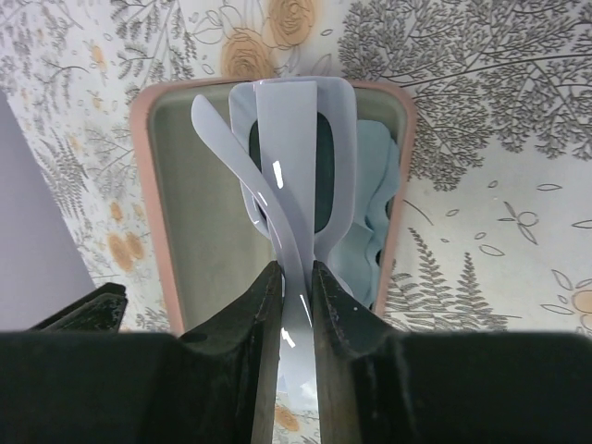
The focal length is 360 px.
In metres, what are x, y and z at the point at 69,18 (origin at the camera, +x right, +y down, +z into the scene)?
(-0.182, -0.165, 0.284)

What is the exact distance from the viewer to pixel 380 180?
0.169m

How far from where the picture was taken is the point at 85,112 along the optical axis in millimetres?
325

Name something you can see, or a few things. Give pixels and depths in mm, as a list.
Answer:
- open pink case (148, 185): 148 mm
- white-framed sunglasses (291, 138): 121 mm
- light blue cloth (375, 213): 175 mm

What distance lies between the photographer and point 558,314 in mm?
154

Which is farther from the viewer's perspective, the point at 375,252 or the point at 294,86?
the point at 375,252

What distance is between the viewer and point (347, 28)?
0.528 ft

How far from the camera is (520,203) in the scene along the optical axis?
5.78 inches

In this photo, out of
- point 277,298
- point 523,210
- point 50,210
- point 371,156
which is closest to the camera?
point 277,298

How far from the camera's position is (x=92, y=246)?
43.6 centimetres

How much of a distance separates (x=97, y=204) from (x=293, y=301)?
325 millimetres

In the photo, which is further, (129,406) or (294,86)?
(294,86)

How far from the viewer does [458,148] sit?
0.502 ft

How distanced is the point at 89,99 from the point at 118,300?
0.207 m

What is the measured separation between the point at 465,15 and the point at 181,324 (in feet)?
0.596

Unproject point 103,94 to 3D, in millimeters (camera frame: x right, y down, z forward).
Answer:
(-163, -109, 297)

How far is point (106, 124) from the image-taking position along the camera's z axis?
31.1cm

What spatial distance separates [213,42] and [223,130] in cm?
11.6
